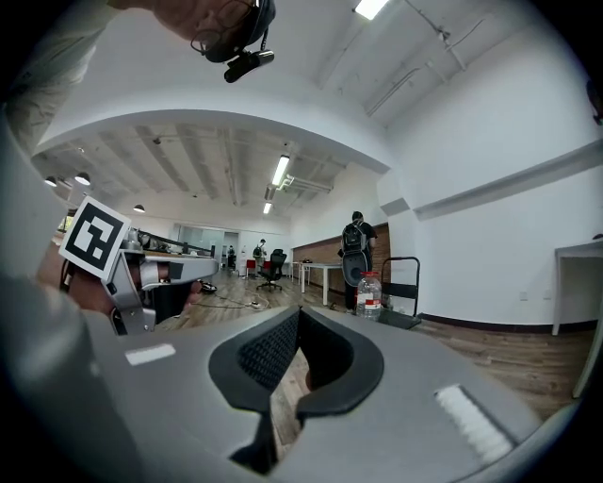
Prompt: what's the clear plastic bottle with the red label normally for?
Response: Holding liquid, such as drinking water

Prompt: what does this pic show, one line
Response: A wide-angle gripper-camera view of an indoor workspace with several people, some furniture and a device carrying a square printed marker.

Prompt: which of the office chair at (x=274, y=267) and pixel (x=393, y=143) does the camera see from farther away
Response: the office chair at (x=274, y=267)

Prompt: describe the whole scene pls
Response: A fisheye view from a gripper shows a large white-walled room with a wood-look floor, tables, chairs and ceiling lights. A black-and-white square marker on another device is at the left, and someone wearing glasses leans in at the top. Further back, a person in dark clothes stands near a clear plastic bottle and a black-handled cart.

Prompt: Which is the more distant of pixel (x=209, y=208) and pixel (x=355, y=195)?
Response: pixel (x=209, y=208)

